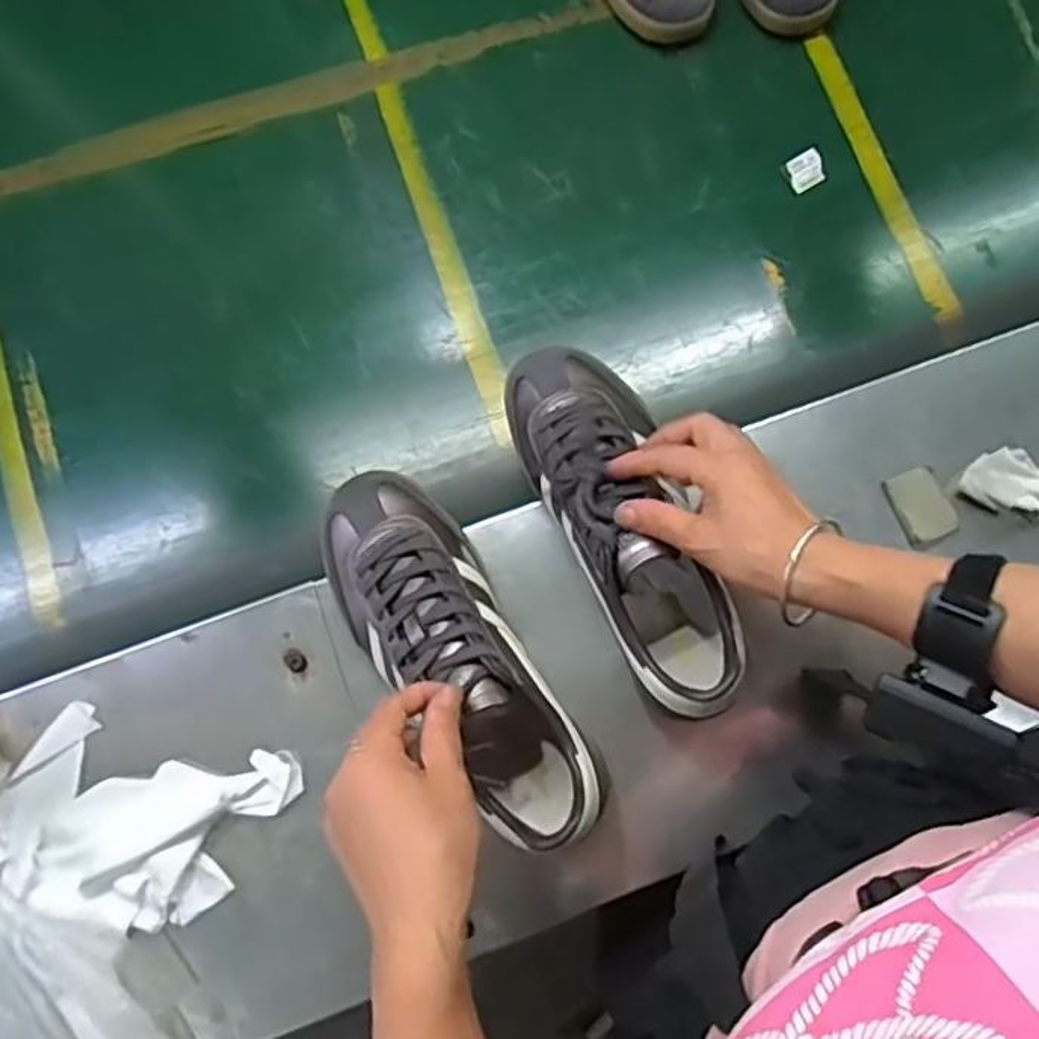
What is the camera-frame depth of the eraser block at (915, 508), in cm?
60.7
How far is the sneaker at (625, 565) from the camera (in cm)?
54.5
